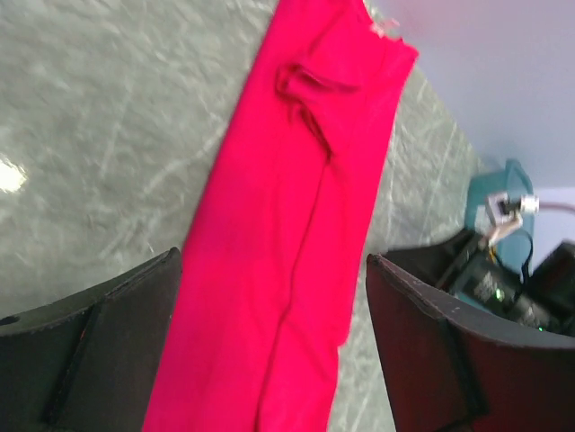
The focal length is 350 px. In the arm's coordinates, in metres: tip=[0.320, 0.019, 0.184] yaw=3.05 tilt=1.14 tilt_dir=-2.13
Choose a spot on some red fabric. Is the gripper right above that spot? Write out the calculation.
Red fabric: pixel (274, 245)
Spot straight below the gripper: (125, 249)
Offset right in the image ≈ 0.154 m
Offset up in the image ≈ 0.004 m
Image right, in the arm's axes = (cos(yaw), sin(yaw)) = (cos(3.05), sin(3.05)) = (-0.996, 0.091)
Image up, in the arm's axes = (-sin(yaw), cos(yaw)) = (-0.091, -0.996)
Move = offset right × image right + offset up × image up = 0.154 × (-0.996, 0.091) + 0.004 × (-0.091, -0.996) = (-0.154, 0.010) m
New position = tip + move = (0.320, 0.019) + (-0.154, 0.010) = (0.166, 0.029) m
Distance to move = √((-0.154)² + 0.010²) = 0.154 m
Lined up (within 0.02 m)? 0.154 ≥ 0.02, so no
